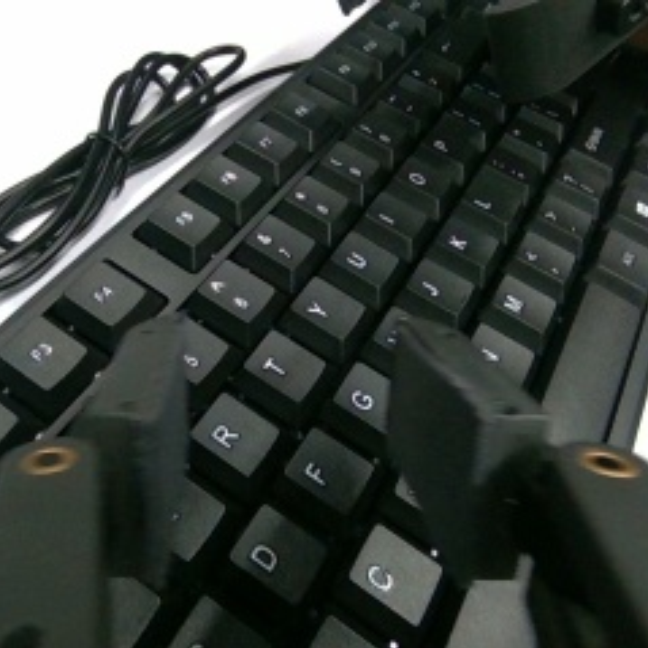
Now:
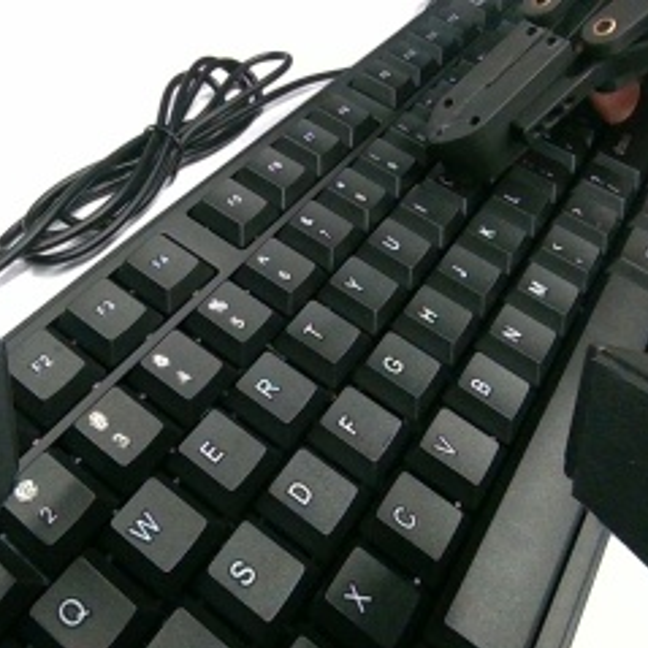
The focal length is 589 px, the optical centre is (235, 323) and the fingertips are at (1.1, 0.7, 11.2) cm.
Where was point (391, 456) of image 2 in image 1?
[363, 507]
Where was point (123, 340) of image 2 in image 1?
[62, 388]
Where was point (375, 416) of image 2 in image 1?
[345, 460]
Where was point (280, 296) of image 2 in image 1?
[237, 327]
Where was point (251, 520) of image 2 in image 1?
[210, 594]
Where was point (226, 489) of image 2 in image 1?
[181, 559]
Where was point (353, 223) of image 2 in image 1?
[315, 239]
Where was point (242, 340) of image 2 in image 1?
[196, 381]
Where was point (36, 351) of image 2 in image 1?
out of view
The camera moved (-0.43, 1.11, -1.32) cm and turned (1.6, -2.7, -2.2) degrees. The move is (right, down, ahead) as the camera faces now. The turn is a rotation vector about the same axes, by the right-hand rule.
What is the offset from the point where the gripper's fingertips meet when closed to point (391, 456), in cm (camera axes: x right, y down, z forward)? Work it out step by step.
In image 1: (363, 507)
Lens distortion: small
With the camera's turn undone = (363, 507) rotated by (-1.6, 2.7, 2.2) degrees = (386, 533)
Shift in y = 533 - 456 = 77 px
Pixels from centre = 533 - 323 = 210 px
Depth = (focal length · move down - pixels from centre · move ahead) / shift = (589 · 1.11 - 210 · (-1.32)) / 77 = (653.79 - (-277.2)) / 77 = 930.99 / 77 = 12.1 cm
Right of the camera = (x - centre x) · depth / focal length = (391 - 235) · 12.1 / 589 = 3.2 cm
Down from the camera = (y - centre y) · depth / focal length = (456 - 323) · 12.1 / 589 = 2.7 cm
From the fingertips = (right, down, depth) - fingertips = (3.2, 2.7, 12.1) - (1.1, 0.7, 11.2) = (2.1, 2.0, 0.9) cm
Is that point where the fingertips would close? no
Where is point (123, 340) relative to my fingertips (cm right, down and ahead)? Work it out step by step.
In image 1: (62, 388)
Lens distortion: small
With the camera's turn undone = (62, 388) rotated by (-1.6, 2.7, 2.2) degrees = (89, 398)
Shift in y = 398 - 340 = 58 px
Pixels from centre = 398 - 323 = 75 px
Depth = (focal length · move down - pixels from centre · move ahead) / shift = (589 · 1.11 - 75 · (-1.32)) / 58 = (653.79 - (-99)) / 58 = 752.79 / 58 = 13.0 cm
Right of the camera = (x - centre x) · depth / focal length = (123 - 235) · 13.0 / 589 = -2.5 cm
Down from the camera = (y - centre y) · depth / focal length = (340 - 323) · 13.0 / 589 = 0.4 cm
From the fingertips = (right, down, depth) - fingertips = (-2.5, 0.4, 13.0) - (1.1, 0.7, 11.2) = (-3.6, -0.3, 1.8) cm
Is that point where the fingertips would close? no
